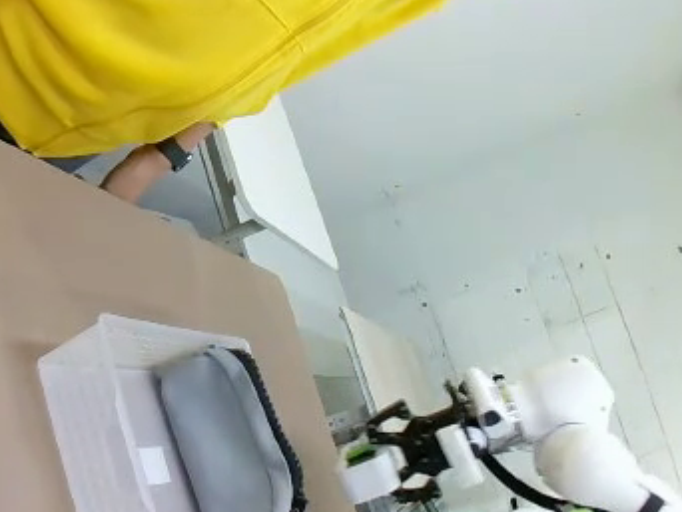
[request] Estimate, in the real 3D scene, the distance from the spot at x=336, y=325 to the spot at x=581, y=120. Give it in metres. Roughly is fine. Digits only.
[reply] 2.1
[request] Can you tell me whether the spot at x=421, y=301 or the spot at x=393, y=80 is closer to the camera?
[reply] spot at x=393, y=80
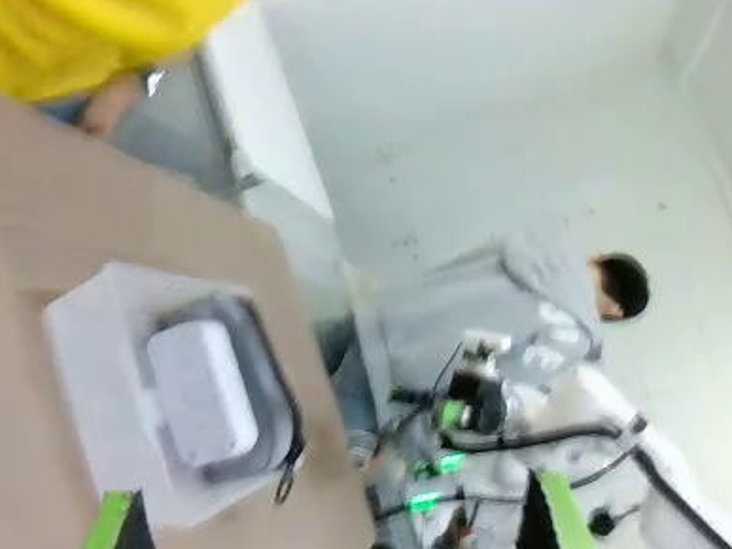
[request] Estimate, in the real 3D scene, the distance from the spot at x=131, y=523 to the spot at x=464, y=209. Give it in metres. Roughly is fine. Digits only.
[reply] 3.7
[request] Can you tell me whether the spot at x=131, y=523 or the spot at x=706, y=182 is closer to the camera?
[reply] spot at x=131, y=523
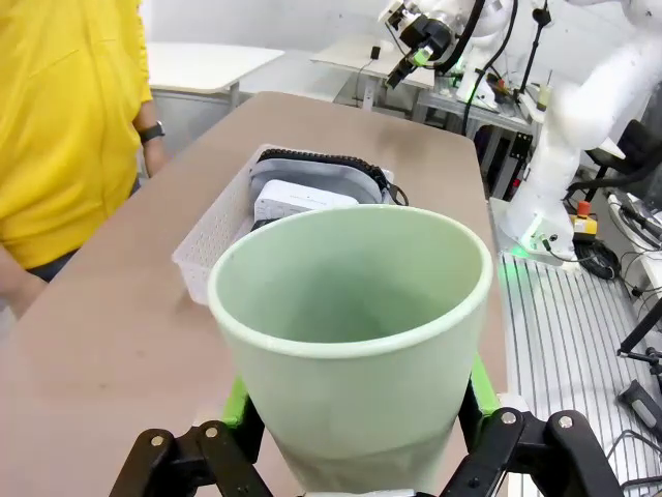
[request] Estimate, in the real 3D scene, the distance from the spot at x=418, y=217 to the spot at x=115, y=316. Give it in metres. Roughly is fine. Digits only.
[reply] 0.4
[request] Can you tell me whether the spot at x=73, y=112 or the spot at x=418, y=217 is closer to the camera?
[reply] spot at x=418, y=217
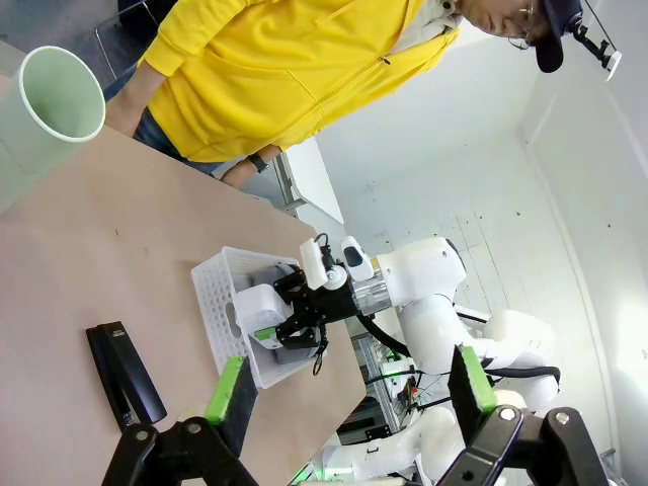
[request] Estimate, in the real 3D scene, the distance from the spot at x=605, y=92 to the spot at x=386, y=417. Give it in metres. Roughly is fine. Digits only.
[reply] 2.7
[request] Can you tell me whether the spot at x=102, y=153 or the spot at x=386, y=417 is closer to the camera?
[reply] spot at x=102, y=153
